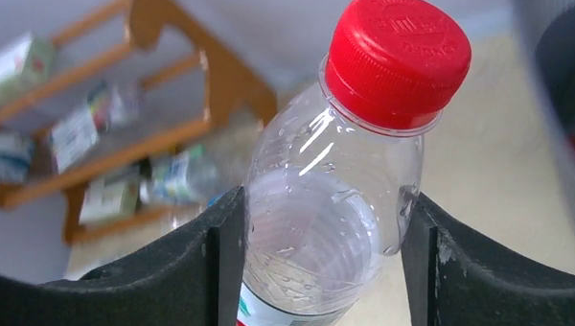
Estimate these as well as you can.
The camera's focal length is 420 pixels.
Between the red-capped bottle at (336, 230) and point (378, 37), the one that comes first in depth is point (378, 37).
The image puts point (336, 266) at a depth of 5.4 inches.
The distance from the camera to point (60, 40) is 23.0 inches.
